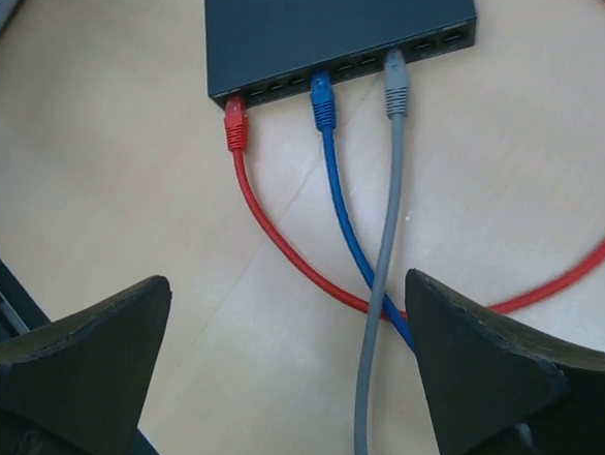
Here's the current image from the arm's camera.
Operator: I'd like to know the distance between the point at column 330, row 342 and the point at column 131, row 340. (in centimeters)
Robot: 13.0 cm
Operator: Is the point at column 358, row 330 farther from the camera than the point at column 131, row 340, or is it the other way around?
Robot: The point at column 358, row 330
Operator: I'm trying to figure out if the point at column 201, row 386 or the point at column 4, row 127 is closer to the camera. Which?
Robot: The point at column 201, row 386
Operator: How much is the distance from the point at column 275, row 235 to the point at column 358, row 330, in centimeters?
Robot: 7.2 cm
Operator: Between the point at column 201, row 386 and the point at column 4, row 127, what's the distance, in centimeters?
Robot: 29.5 cm
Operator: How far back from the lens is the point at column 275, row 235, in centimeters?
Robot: 24.1 cm
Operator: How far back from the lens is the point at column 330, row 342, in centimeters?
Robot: 22.4 cm
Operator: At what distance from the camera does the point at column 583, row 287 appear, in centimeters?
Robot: 18.9 cm
